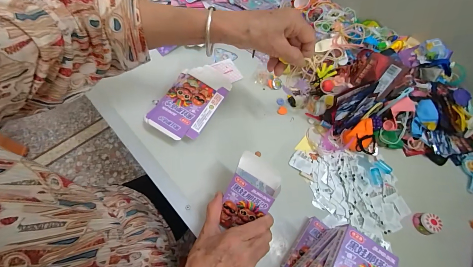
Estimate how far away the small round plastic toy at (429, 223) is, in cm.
39.3
